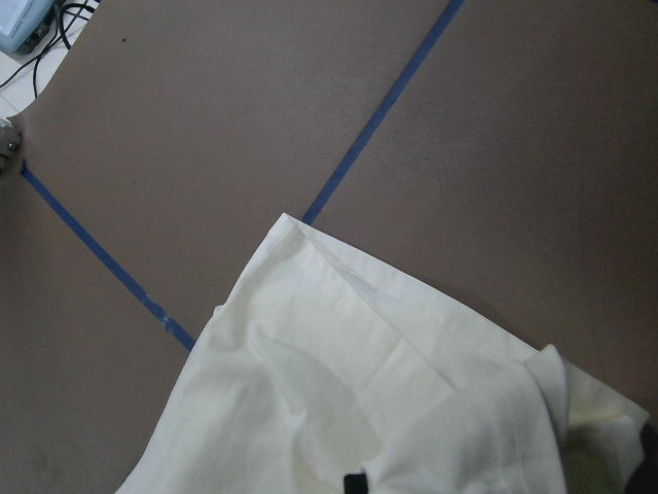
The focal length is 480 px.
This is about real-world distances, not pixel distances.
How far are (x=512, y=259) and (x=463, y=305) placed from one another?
0.045m

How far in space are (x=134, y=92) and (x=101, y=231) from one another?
0.492 ft

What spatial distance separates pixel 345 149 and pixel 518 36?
148 millimetres

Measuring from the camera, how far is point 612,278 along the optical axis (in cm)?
28.3

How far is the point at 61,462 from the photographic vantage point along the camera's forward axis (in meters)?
0.419

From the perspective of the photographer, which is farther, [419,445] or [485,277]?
[485,277]

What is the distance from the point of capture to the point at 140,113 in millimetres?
484

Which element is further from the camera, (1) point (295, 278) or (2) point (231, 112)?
(2) point (231, 112)

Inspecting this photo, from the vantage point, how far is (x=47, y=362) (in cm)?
45.5

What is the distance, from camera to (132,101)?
1.619ft

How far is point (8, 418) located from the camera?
0.459 meters

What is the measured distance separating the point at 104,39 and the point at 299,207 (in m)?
0.345

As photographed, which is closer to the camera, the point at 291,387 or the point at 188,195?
the point at 291,387

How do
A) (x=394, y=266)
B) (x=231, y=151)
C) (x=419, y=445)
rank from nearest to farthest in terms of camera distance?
1. (x=419, y=445)
2. (x=394, y=266)
3. (x=231, y=151)

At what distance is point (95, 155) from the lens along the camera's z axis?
0.498 meters

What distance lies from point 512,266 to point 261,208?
0.201 m

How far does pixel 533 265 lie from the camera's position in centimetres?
30.2

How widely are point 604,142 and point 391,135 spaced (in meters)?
0.143

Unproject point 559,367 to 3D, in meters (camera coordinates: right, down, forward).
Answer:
(0.109, 0.058, 0.226)

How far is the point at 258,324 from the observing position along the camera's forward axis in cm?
36.2

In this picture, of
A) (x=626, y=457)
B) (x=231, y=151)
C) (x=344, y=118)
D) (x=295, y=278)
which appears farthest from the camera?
(x=231, y=151)

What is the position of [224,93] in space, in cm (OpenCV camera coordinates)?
(-9.9, -14.2, 44.4)

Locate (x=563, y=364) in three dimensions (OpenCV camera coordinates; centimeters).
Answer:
(11.2, 5.7, 22.8)
